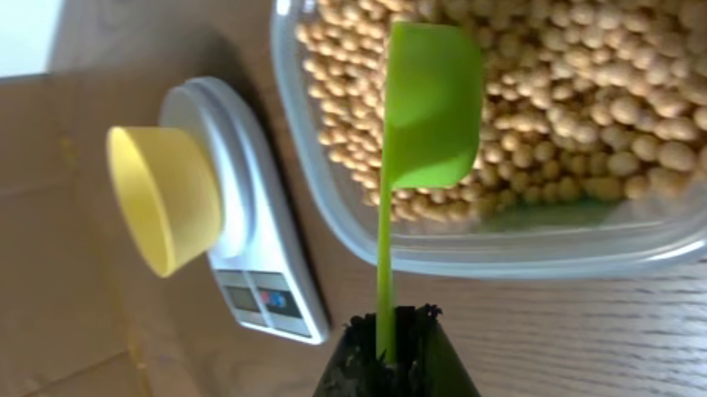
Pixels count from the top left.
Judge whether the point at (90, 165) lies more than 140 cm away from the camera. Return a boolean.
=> false
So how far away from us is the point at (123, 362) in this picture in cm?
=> approximately 108.0 cm
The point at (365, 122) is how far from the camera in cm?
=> approximately 18.4 cm
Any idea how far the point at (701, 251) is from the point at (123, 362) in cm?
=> approximately 117.6 cm
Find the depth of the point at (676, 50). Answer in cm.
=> approximately 10.8 cm
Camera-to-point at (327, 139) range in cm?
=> approximately 19.5 cm
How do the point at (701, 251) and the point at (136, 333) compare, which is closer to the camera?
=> the point at (701, 251)
